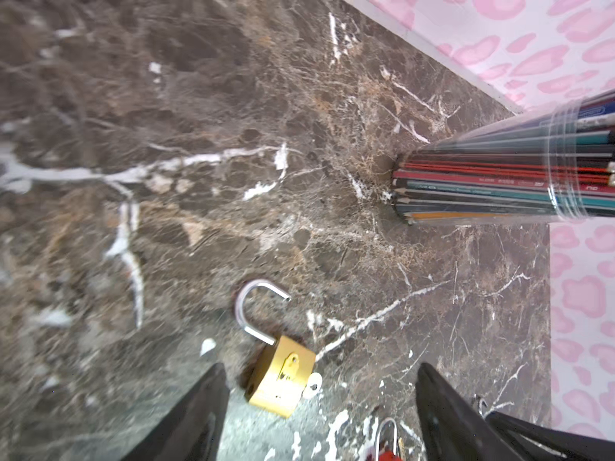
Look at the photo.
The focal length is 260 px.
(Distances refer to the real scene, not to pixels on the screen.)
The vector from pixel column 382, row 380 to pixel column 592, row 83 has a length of 0.61 m.
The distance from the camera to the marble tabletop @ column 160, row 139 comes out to 0.17 m.
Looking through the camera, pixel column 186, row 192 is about 0.18 m away.
